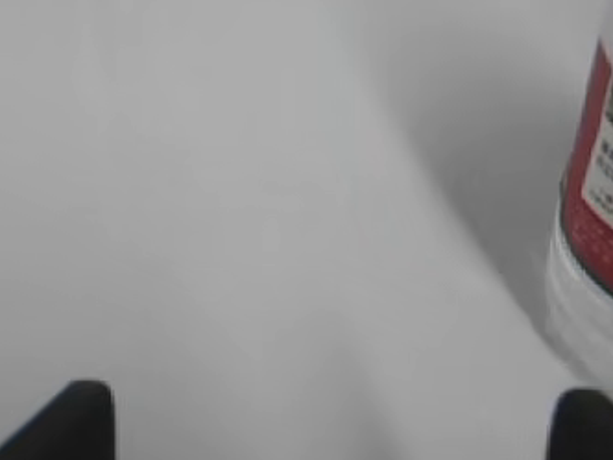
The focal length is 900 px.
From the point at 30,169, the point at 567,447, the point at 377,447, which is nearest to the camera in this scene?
the point at 567,447

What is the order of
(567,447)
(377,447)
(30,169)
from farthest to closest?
(30,169)
(377,447)
(567,447)

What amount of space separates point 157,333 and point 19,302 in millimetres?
39

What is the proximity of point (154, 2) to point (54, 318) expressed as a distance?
15.3cm

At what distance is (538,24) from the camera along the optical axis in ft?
1.118

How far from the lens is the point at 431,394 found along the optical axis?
0.749 ft

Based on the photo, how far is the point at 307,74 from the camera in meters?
0.318

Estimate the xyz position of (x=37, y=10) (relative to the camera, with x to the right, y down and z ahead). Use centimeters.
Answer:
(-10.1, -8.3, 34.2)

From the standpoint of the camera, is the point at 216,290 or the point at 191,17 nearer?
the point at 216,290

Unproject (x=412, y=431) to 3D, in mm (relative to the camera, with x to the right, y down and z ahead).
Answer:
(26, 49, 221)

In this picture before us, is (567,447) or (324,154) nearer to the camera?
(567,447)

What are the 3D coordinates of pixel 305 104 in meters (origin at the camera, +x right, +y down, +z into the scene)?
(0.000, -0.043, 0.307)

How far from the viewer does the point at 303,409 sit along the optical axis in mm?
224

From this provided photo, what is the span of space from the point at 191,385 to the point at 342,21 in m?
0.169

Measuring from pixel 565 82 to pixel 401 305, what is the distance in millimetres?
120

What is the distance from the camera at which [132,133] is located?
29.4 cm

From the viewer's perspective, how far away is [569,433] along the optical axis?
109 millimetres

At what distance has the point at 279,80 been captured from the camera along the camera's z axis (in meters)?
0.315

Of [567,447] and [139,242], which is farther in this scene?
[139,242]

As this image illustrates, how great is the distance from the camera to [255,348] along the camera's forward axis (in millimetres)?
236

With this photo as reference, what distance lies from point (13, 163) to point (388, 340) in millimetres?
131

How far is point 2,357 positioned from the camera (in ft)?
0.767

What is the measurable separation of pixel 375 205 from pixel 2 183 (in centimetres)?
11.3
